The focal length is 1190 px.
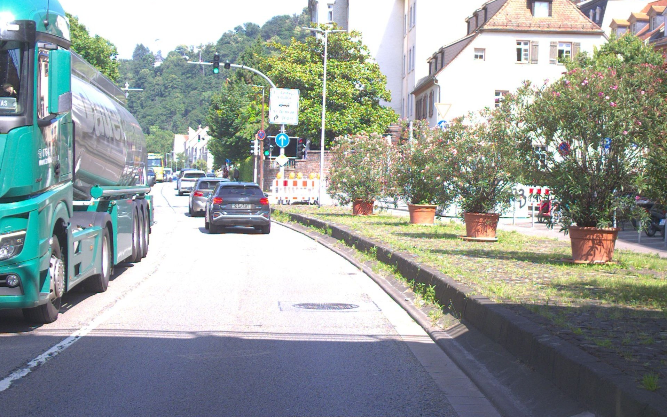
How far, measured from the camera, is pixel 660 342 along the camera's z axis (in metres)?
8.98

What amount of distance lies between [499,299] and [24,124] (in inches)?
203

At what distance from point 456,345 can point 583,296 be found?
6.40 feet

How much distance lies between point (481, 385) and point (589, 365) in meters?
1.82

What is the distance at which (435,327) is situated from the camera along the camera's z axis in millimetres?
12869

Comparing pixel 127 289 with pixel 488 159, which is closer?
pixel 127 289

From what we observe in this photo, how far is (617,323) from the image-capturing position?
1030 centimetres

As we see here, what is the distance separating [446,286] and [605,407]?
25.4 ft

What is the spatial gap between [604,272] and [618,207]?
64.0 inches

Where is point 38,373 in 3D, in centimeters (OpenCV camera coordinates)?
(-243, 135, 983)

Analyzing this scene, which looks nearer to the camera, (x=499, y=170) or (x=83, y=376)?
(x=83, y=376)

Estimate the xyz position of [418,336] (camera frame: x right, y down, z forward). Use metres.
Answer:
(0.89, 1.33, 12.48)

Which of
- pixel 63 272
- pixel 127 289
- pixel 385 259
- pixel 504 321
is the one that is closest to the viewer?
pixel 504 321

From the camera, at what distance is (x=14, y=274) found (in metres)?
12.1

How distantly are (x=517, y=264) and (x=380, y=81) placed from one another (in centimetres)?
5583

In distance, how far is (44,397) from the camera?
28.7 feet

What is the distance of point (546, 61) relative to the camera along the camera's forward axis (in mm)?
70445

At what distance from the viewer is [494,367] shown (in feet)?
32.7

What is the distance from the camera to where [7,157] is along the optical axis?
12085 millimetres

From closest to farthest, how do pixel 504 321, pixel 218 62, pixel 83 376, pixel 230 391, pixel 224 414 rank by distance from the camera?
pixel 224 414 → pixel 230 391 → pixel 83 376 → pixel 504 321 → pixel 218 62

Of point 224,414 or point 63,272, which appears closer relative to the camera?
point 224,414

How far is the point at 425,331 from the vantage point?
12.8 meters

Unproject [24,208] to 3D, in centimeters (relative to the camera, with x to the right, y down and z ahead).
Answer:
(-315, 0, 1215)
